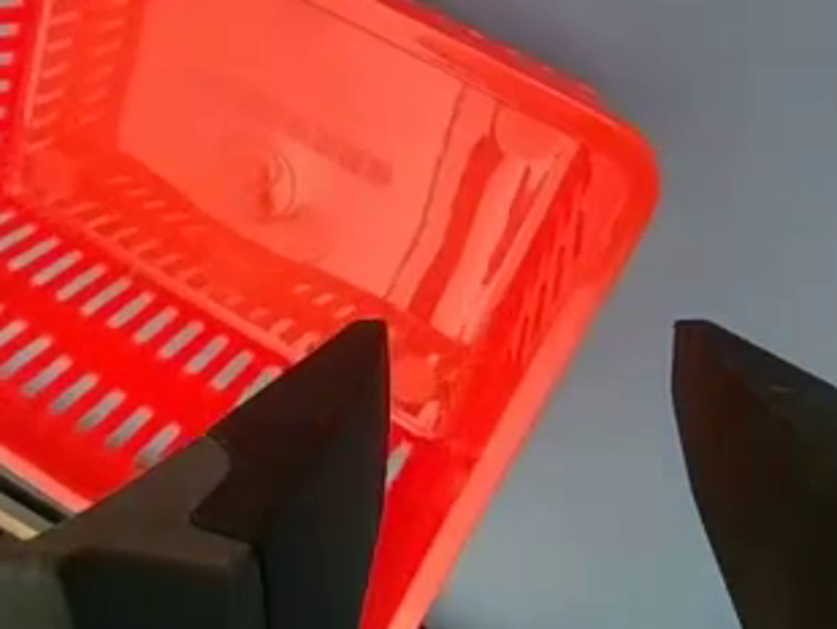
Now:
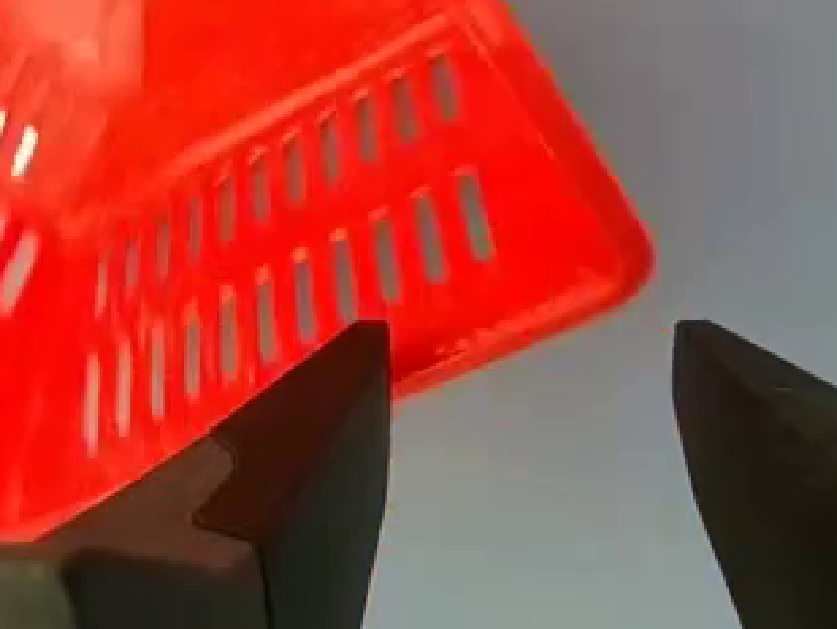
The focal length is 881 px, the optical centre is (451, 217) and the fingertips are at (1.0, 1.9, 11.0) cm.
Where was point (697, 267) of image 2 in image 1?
[705, 178]
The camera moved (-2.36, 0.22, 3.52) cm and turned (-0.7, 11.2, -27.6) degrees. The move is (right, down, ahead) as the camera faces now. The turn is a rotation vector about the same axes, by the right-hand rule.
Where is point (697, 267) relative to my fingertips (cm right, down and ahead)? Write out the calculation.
Same point in image 1: (705, 178)
Lens distortion: small
With the camera's turn undone = (705, 178) rotated by (0.7, -11.2, 27.6) degrees = (525, 247)
Parallax in x = 525 - 697 = -172 px
Pixels from centre = 525 - 451 = 74 px
Depth = (focal length * move right - pixels from centre * move ahead) / parallax = (881 * (-2.36) - 74 * 3.52) / (-172) = (-2079.16 - 260.48) / (-172) = -2339.64 / (-172) = 13.6 cm
Right of the camera = (x - centre x) * depth / focal length = (697 - 451) * 13.6 / 881 = 3.8 cm
Down from the camera = (y - centre y) * depth / focal length = (267 - 217) * 13.6 / 881 = 0.8 cm
From the fingertips = (right, down, depth) - fingertips = (3.8, 0.8, 13.6) - (1.0, 1.9, 11.0) = (2.8, -1.1, 2.6) cm
Between the fingers? no
